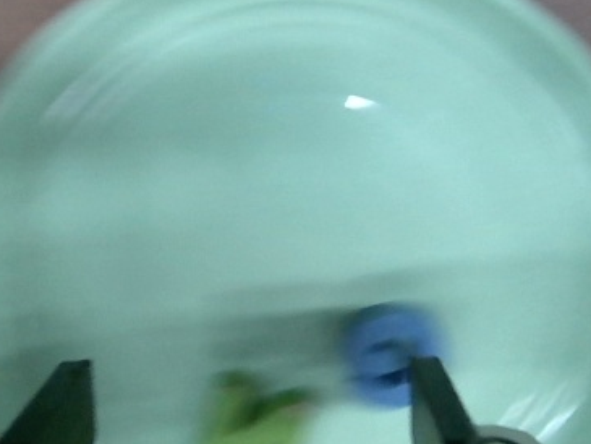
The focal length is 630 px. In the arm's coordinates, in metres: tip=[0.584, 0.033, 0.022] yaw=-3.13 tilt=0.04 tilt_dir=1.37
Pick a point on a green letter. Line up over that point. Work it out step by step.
Green letter: pixel (256, 422)
Where the gripper would land: (256, 332)
Offset right in the picture ≈ 0.000 m
Offset up in the picture ≈ -0.028 m
Picture right, in the arm's axes = (cos(yaw), sin(yaw)) = (cos(-3.13), sin(-3.13)) = (-1.000, -0.012)
Picture up, in the arm's axes = (-sin(yaw), cos(yaw)) = (0.012, -1.000)
Move = offset right × picture right + offset up × picture up = 0.000 × (-1.000, -0.012) + (-0.028) × (0.012, -1.000) = (0.000, 0.028) m
New position = tip + move = (0.584, 0.033) + (0.000, 0.028) = (0.584, 0.061) m
Distance to move = √(0.000² + 0.028²) = 0.028 m
Lined up already (within 0.02 m)? 0.028 ≥ 0.02, so no
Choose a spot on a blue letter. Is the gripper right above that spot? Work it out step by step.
Blue letter: pixel (384, 349)
Where the gripper would land: (256, 332)
Offset right in the picture ≈ 0.039 m
Offset up in the picture ≈ -0.004 m
Picture right, in the arm's axes = (cos(yaw), sin(yaw)) = (cos(-3.13), sin(-3.13)) = (-1.000, -0.012)
Picture up, in the arm's axes = (-sin(yaw), cos(yaw)) = (0.012, -1.000)
Move = offset right × picture right + offset up × picture up = 0.039 × (-1.000, -0.012) + (-0.004) × (0.012, -1.000) = (-0.039, 0.004) m
New position = tip + move = (0.584, 0.033) + (-0.039, 0.004) = (0.545, 0.037) m
Distance to move = √((-0.039)² + 0.004²) = 0.039 m
Lined up (within 0.02 m)? 0.039 ≥ 0.02, so no
